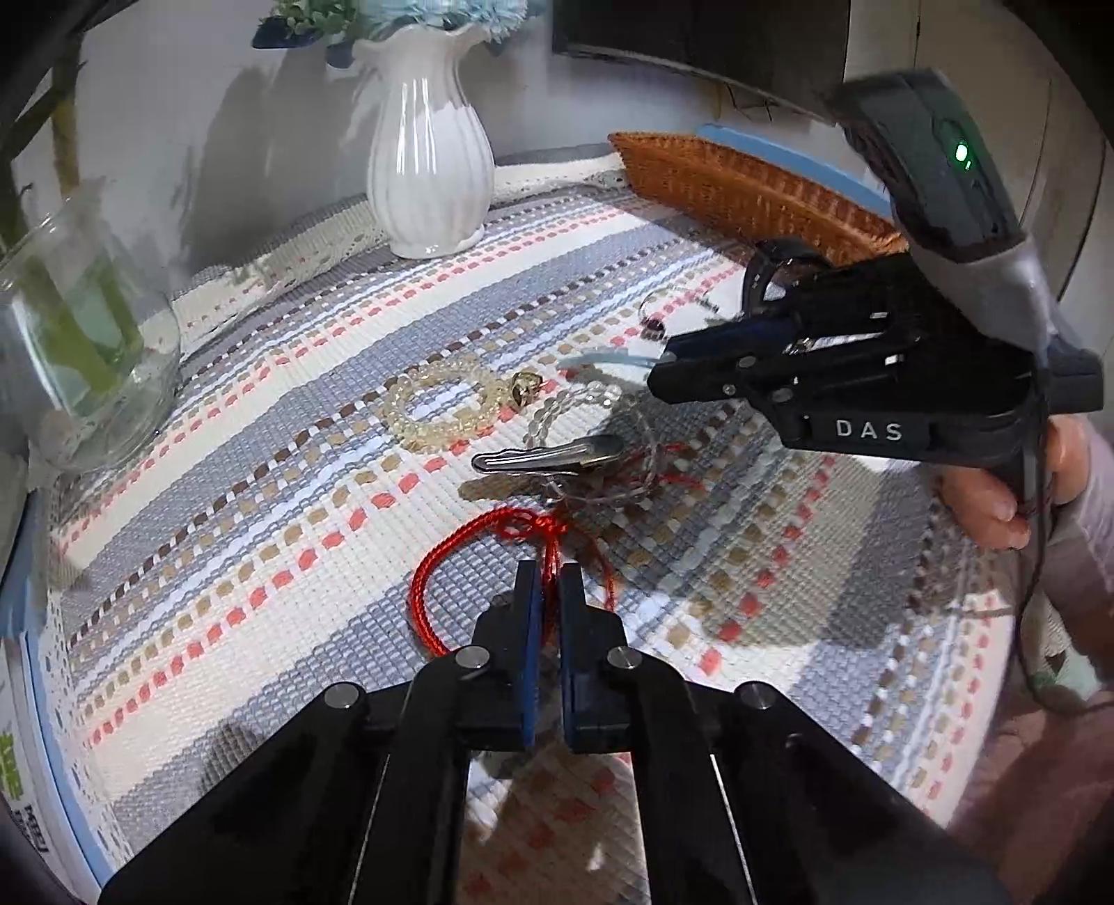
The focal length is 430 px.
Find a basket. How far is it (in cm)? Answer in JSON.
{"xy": [729, 190], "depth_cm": 27.7}
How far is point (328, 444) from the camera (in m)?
0.167
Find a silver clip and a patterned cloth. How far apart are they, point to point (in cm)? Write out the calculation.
Silver clip: at (585, 454), depth ≈ 15.3 cm
Patterned cloth: at (237, 570), depth ≈ 12.9 cm
Offset across the image ≈ 14.2 cm
Depth offset = 15.3 - 12.9 = 2.4 cm
Total distance = √(offset across the image² + depth offset²) = √(14.2² + 2.4²) = 14.4 cm
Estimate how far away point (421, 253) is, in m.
0.264
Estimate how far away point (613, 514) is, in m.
0.152
